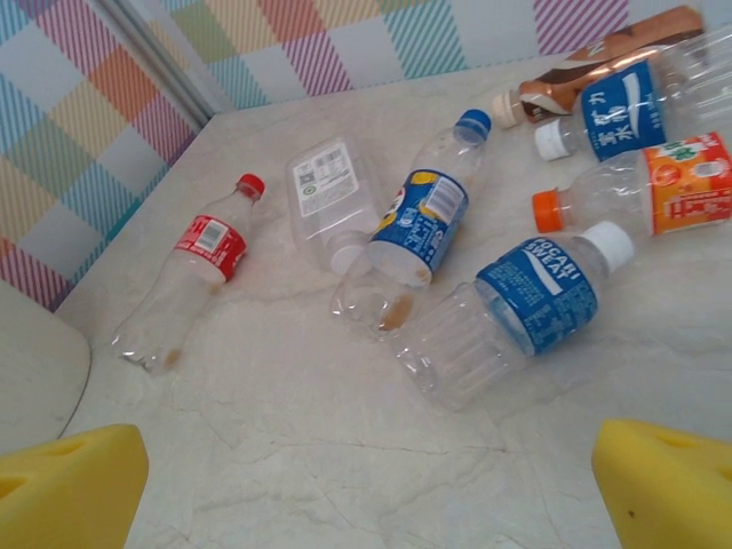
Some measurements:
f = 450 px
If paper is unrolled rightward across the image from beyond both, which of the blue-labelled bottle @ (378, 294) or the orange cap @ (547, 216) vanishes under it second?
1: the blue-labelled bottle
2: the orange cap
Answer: 2
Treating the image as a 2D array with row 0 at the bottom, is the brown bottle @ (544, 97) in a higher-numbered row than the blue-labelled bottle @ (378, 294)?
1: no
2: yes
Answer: 2
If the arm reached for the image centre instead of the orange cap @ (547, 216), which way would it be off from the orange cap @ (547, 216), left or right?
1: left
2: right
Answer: 1
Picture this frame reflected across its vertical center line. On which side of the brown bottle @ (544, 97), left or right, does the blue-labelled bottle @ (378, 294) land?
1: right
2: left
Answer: 1
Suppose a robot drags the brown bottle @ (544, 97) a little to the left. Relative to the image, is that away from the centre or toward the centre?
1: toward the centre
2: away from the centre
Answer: 1
